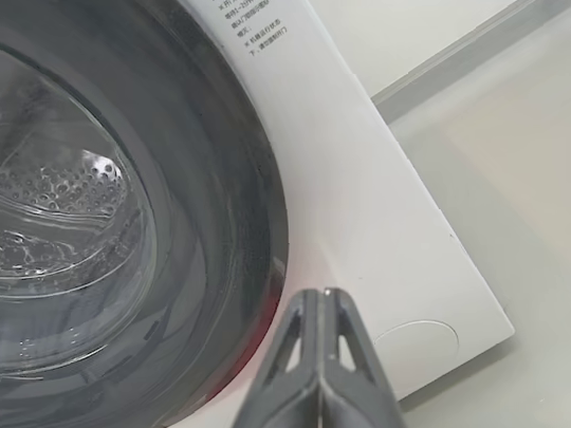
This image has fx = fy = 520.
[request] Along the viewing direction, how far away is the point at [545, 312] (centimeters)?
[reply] 56.5 centimeters
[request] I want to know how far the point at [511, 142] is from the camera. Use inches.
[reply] 32.5 inches
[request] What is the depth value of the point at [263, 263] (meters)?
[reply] 0.426 meters
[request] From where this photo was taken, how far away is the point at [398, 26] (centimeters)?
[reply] 96.4 centimeters
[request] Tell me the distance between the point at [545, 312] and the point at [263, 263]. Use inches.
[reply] 14.0 inches
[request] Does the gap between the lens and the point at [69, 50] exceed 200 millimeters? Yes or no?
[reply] Yes
